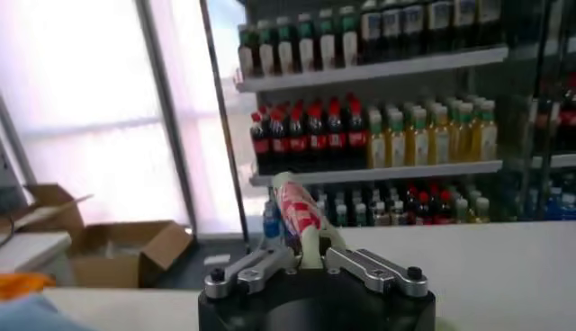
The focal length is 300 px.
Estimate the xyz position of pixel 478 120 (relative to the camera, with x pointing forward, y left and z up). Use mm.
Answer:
(993, -641, 166)

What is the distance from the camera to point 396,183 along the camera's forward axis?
125.8 centimetres

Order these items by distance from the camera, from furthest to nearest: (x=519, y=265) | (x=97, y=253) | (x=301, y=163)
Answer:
(x=97, y=253) → (x=301, y=163) → (x=519, y=265)

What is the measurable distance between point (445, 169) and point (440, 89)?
17.27 inches

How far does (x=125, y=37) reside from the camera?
1.72m

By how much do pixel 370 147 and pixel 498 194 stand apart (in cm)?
48.6

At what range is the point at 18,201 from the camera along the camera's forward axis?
182.3 cm

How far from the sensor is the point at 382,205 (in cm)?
111.3

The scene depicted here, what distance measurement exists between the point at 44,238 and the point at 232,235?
116.6 cm

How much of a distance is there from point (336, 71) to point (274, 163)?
402 millimetres

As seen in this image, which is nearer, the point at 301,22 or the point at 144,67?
the point at 301,22

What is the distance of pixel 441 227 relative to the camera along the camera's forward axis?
0.55m

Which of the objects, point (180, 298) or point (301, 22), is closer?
point (180, 298)

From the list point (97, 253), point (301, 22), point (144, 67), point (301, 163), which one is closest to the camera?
point (301, 22)

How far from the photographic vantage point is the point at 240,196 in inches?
42.90

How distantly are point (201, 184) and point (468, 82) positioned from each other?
62.52 inches

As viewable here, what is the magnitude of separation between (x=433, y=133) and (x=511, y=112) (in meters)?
0.23

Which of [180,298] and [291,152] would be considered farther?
[291,152]

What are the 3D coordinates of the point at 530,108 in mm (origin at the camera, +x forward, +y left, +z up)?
(847, -699, 178)

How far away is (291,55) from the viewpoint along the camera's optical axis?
102.3 centimetres

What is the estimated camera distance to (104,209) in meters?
2.17

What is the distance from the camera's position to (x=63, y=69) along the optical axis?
1.85 metres

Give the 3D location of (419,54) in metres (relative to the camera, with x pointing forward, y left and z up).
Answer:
(0.983, -0.439, 0.386)
